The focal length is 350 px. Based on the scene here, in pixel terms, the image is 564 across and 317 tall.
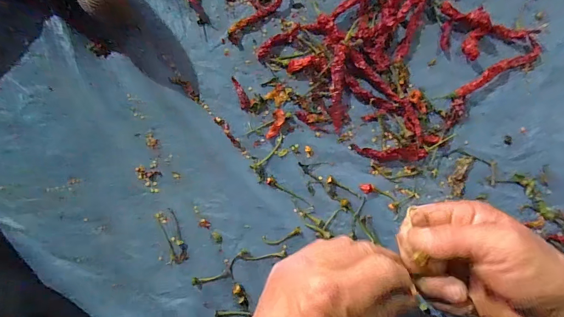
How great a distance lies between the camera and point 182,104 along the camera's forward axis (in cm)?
41.7

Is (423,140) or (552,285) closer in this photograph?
(552,285)

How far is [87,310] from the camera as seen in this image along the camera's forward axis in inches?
15.88

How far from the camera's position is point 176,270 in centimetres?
40.4

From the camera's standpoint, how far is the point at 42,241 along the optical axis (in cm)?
41.0

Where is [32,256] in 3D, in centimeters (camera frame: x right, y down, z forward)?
(-29.2, 11.5, 40.6)

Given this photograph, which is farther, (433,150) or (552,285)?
(433,150)

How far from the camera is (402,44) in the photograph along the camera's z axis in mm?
410

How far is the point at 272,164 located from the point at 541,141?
1.045ft

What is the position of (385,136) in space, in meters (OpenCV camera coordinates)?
(0.122, -0.025, 0.408)

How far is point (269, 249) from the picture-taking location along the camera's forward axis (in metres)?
0.401

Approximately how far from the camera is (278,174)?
16.14 inches

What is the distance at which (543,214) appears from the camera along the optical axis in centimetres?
40.1

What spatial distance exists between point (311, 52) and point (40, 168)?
1.166ft

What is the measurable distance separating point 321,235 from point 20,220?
35.7 cm

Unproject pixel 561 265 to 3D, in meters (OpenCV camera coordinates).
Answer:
(0.189, 0.072, 0.235)

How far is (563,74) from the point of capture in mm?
417

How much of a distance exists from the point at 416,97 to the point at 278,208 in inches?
8.16

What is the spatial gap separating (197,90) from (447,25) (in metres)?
0.309

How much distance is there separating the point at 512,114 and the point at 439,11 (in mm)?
150

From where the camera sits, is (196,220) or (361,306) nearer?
(361,306)
